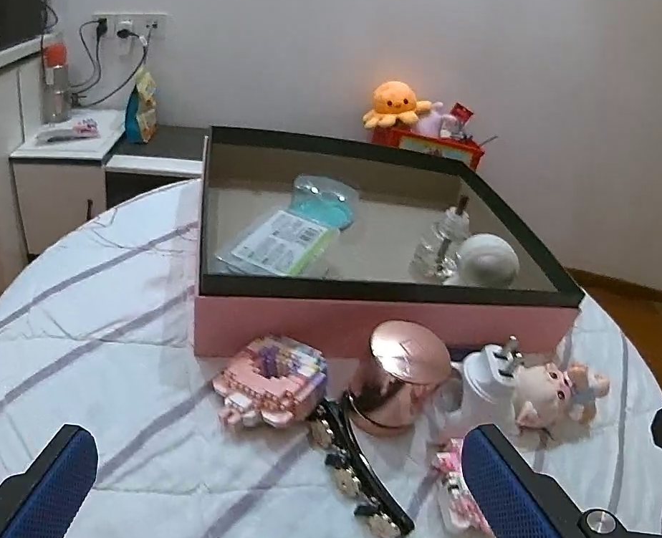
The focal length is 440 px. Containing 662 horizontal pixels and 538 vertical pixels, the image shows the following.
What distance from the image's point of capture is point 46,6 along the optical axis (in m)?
1.034

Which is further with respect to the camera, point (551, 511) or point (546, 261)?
point (546, 261)

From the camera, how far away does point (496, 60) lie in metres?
1.369

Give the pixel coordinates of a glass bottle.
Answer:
(438, 253)

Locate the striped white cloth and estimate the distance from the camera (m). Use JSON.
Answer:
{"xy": [143, 403], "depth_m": 0.210}

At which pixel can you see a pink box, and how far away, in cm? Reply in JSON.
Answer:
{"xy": [358, 324], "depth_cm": 25.8}

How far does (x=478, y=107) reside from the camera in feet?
4.839

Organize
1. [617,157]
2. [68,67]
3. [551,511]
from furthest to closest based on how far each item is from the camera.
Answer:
[617,157], [68,67], [551,511]

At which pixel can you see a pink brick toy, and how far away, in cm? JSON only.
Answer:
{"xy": [272, 382], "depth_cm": 21.6}

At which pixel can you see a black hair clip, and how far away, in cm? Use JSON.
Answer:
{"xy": [362, 482], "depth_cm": 19.8}

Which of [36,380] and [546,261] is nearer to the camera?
[36,380]

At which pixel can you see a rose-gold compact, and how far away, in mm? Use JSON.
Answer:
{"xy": [401, 375], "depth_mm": 212}

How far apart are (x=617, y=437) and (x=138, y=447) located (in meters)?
0.326

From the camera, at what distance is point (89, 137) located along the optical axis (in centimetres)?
109.4

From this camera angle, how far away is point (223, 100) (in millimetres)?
1363

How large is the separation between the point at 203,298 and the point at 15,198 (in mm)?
1197

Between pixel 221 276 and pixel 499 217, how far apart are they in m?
0.298

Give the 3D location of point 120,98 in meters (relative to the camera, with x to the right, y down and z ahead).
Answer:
(-0.682, -0.586, 1.280)

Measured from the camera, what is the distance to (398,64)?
1360mm

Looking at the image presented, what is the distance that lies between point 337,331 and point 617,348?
29.3cm

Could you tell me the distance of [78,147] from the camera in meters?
1.053

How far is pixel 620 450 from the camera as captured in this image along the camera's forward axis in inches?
10.00

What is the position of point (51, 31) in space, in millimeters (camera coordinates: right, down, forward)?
(-887, -819, 1092)
